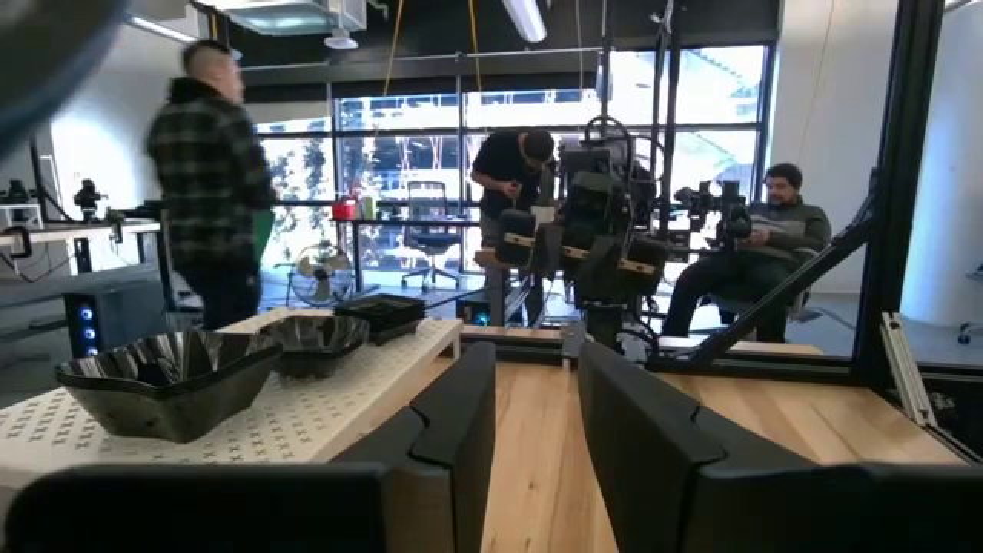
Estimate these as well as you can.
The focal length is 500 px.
Measure how far the glossy black dish at (158, 389) is from the gripper's fingertips. Answer: ~0.215m
